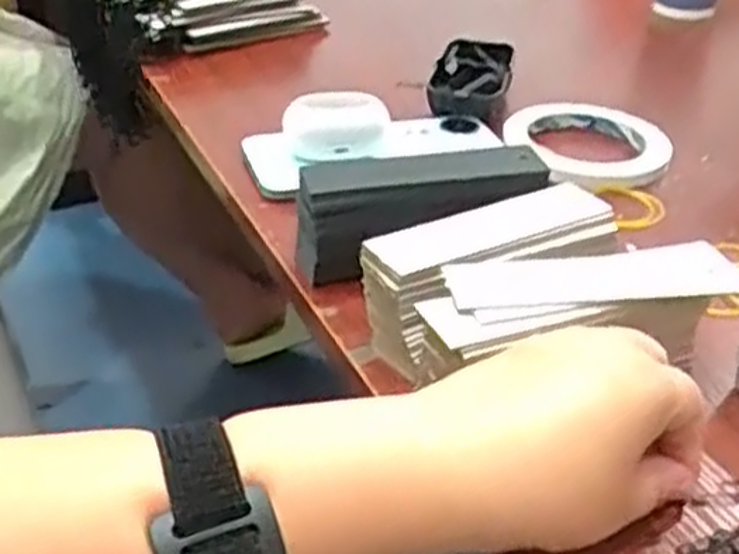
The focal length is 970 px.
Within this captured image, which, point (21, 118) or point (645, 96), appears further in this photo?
point (21, 118)

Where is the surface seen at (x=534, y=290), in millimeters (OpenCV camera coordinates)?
(69, 6, 411)

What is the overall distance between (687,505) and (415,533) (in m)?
0.13

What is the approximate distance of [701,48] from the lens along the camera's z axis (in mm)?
938

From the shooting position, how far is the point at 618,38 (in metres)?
1.08

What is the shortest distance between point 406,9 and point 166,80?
1.211 ft

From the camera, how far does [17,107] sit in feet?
3.52

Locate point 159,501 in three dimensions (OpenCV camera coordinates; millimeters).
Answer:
(-60, 64, 275)

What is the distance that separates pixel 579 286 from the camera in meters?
0.41

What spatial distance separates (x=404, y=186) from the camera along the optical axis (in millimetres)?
480

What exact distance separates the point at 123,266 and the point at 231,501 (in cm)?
159.2

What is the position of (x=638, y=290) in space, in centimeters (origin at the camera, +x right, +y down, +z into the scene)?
(11.3, 0.6, 41.3)

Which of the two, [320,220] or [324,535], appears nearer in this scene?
[324,535]

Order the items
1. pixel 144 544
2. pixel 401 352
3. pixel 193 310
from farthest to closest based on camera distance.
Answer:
pixel 193 310
pixel 401 352
pixel 144 544

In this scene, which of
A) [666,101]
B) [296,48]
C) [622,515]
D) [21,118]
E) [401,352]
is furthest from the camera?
[21,118]

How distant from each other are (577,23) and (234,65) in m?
0.47

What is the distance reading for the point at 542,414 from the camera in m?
0.32

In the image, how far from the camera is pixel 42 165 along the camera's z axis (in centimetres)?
108.2

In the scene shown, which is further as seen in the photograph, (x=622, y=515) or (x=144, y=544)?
(x=622, y=515)

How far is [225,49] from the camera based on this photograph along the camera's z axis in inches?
31.04

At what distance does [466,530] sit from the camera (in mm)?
306

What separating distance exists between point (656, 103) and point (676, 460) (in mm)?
644

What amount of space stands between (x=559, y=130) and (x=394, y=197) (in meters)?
0.23
